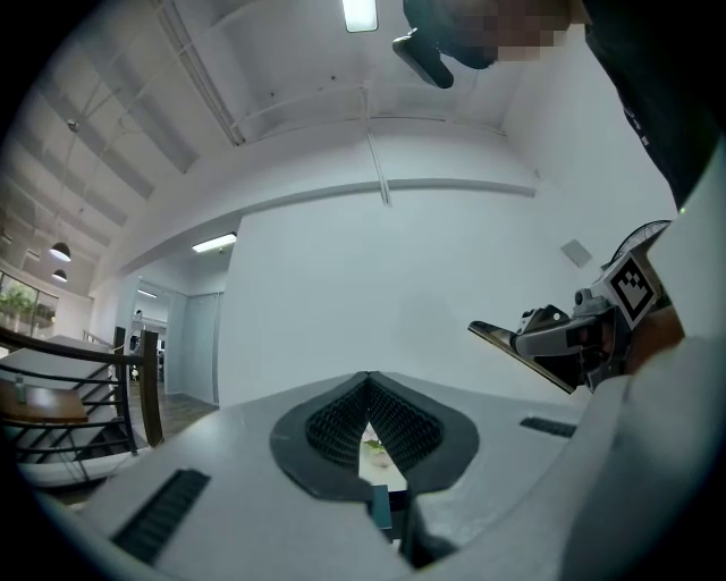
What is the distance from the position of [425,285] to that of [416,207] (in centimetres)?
50.2

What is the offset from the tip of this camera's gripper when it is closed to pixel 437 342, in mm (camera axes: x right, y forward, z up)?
(321, 602, -185)

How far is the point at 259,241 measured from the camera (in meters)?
0.973

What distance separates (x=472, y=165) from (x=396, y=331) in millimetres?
1340

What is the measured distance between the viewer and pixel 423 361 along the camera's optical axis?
0.691 m

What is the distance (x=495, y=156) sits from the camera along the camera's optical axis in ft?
3.418

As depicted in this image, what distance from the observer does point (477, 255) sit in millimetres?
827

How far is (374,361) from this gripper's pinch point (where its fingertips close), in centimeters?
65.6

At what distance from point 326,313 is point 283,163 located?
1304mm

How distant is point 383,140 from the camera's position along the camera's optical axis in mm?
1141

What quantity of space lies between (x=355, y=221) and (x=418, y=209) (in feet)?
1.255

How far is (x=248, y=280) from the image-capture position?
0.890m

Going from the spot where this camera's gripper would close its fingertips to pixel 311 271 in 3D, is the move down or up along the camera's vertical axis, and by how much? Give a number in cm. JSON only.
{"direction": "up", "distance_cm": 14.3}

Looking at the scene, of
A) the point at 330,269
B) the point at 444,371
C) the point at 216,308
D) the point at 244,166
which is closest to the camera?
the point at 444,371

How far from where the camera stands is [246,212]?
1060 millimetres

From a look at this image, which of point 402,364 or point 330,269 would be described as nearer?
point 402,364

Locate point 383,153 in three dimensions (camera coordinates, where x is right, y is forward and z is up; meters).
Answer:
(0.151, 1.074, 1.005)

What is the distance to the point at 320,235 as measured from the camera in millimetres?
939

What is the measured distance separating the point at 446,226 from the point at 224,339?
56.18 inches

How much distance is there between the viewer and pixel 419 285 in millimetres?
802

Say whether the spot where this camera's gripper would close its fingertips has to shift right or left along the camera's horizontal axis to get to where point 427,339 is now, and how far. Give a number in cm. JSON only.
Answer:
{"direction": "right", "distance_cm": 27.4}

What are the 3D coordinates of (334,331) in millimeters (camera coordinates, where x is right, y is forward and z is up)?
(-136, 766, -198)

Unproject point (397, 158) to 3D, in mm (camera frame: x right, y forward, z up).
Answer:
(244, 1047, 942)

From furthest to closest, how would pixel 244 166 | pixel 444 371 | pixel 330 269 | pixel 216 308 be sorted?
pixel 216 308
pixel 244 166
pixel 330 269
pixel 444 371

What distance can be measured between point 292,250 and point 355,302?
48.5 cm

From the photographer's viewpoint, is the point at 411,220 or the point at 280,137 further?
the point at 280,137

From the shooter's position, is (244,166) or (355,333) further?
(244,166)
